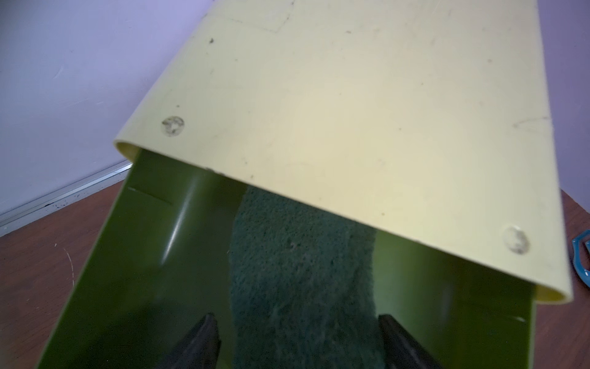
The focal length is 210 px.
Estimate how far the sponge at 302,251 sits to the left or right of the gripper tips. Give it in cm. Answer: 0.3 cm right
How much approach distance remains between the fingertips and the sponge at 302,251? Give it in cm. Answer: 1.4 cm
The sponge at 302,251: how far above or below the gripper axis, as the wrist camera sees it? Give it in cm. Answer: 2.4 cm up
